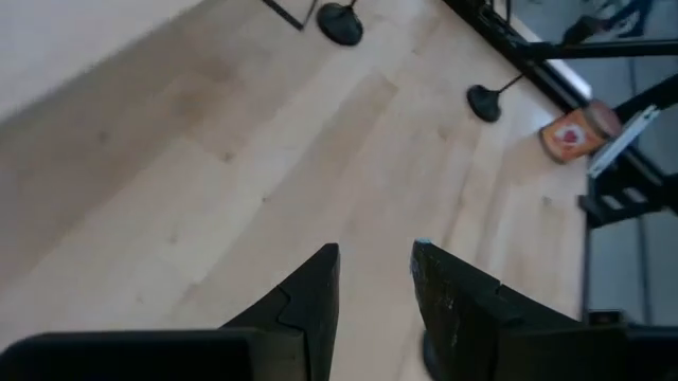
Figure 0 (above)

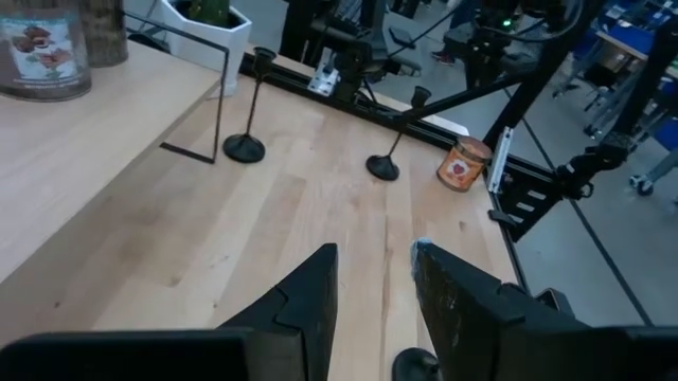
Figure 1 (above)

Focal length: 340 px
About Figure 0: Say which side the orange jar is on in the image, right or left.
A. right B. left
A
